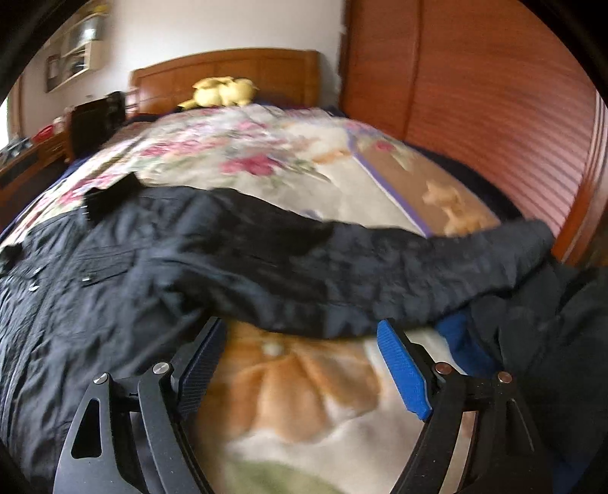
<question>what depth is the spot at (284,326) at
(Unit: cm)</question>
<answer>13.9cm</answer>
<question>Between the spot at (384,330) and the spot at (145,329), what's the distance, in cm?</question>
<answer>13.3cm</answer>
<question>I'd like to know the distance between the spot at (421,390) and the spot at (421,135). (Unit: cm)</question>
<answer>88.0cm</answer>
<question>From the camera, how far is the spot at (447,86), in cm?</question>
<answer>49.9cm</answer>
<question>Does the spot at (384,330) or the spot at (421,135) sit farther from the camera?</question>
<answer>the spot at (421,135)</answer>
